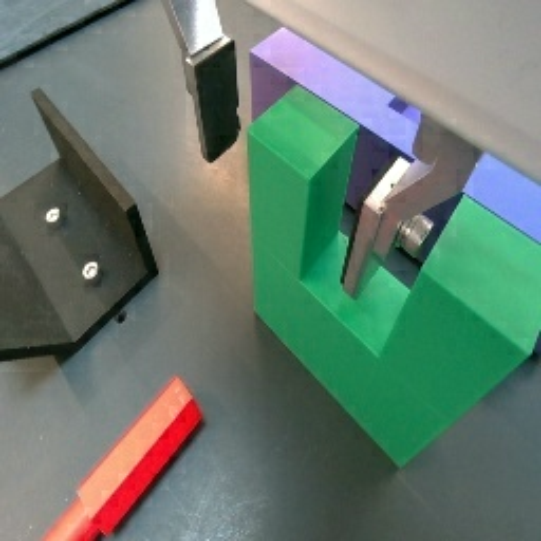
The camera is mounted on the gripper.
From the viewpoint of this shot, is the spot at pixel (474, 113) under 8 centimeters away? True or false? true
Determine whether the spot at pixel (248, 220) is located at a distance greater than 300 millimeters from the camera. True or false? false
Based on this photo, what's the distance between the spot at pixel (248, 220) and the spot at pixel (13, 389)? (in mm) approximately 157 millimeters
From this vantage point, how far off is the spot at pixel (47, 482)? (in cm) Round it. approximately 16 centimeters
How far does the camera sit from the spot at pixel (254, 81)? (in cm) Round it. approximately 24 centimeters
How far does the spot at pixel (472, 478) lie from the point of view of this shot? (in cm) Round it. approximately 16 centimeters
